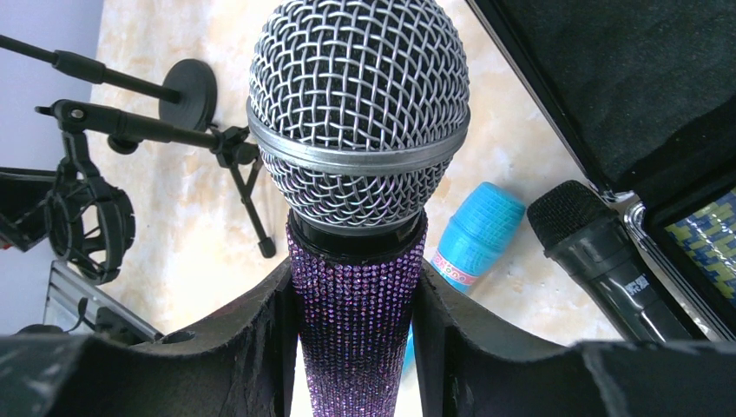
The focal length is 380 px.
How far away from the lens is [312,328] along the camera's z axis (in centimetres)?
11.5

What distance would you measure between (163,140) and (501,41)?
296 mm

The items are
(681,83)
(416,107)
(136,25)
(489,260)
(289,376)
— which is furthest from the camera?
(136,25)

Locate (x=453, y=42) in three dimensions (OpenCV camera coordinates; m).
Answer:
(0.017, -0.033, 0.074)

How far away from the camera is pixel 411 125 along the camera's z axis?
7.2cm

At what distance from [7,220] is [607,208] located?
1.477ft

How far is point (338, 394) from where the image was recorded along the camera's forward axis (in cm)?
13.3

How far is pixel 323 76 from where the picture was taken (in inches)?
2.69

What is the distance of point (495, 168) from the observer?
0.969ft

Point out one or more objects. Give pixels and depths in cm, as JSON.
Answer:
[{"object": "purple microphone", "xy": [358, 113], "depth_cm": 6.9}, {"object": "black microphone", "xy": [607, 260], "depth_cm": 21.7}]

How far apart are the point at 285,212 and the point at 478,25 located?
25.9cm

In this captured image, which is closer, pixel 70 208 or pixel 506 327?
pixel 506 327

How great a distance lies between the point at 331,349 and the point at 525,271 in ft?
0.686

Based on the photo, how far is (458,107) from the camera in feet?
0.256

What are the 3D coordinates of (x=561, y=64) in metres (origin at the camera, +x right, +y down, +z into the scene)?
(0.076, -0.058, 0.147)

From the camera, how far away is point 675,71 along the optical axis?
0.559 ft

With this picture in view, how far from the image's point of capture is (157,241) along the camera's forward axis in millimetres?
534

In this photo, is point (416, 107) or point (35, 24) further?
point (35, 24)
